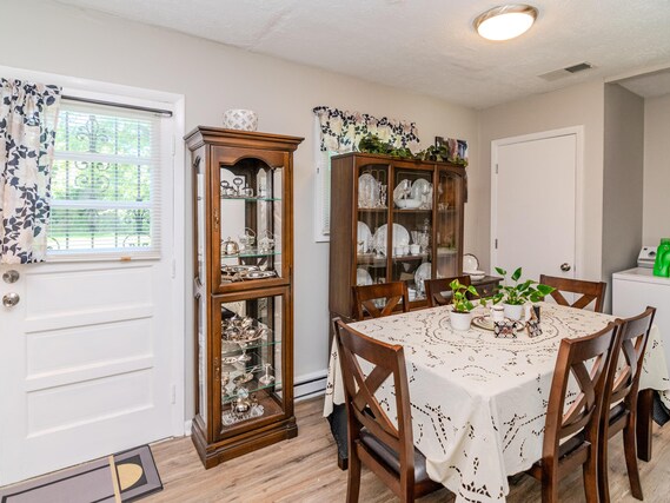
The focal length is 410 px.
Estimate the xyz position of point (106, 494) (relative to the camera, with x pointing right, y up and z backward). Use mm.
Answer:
(-1156, -1227, -2069)

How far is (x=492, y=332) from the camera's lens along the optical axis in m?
2.06

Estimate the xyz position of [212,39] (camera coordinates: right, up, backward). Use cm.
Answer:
(-78, 135, -259)

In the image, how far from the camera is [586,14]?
2256mm

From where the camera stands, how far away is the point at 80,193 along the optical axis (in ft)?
7.50

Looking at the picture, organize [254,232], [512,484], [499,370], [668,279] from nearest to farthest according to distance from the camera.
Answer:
1. [499,370]
2. [512,484]
3. [254,232]
4. [668,279]

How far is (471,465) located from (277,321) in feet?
5.05

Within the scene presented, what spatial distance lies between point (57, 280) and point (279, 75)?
1.93 m

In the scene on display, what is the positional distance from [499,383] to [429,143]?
111 inches

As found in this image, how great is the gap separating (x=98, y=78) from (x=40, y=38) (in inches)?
11.7

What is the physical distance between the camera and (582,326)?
7.18ft

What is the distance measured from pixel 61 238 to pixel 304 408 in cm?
194

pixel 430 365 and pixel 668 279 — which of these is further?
pixel 668 279

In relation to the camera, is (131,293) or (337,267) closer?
(131,293)

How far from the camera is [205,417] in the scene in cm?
241

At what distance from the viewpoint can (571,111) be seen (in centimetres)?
349

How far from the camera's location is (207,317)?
7.63 ft

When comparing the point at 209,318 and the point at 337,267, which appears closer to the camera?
the point at 209,318

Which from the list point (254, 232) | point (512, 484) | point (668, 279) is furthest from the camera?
point (668, 279)

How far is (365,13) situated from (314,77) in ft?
2.90

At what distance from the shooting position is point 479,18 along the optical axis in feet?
7.46

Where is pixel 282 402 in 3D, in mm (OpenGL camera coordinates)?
(-341, -969, -2622)

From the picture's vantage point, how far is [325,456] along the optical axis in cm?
240
